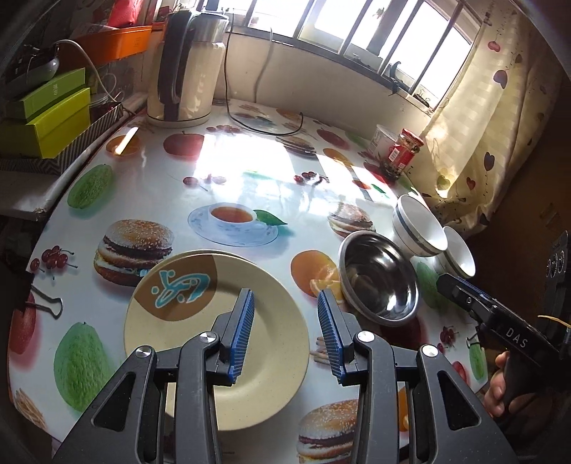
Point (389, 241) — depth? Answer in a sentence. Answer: The range from the camera to point (389, 241) is 27.7 cm.
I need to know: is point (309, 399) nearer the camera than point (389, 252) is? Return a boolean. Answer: true
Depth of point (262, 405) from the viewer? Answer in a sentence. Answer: In camera coordinates, point (262, 405) has a depth of 12.7 cm.
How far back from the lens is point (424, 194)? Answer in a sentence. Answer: The distance between the lens and point (424, 194) is 62.5 cm.
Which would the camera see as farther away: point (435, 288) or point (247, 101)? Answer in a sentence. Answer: Between point (435, 288) and point (247, 101), the more distant from the lens is point (247, 101).
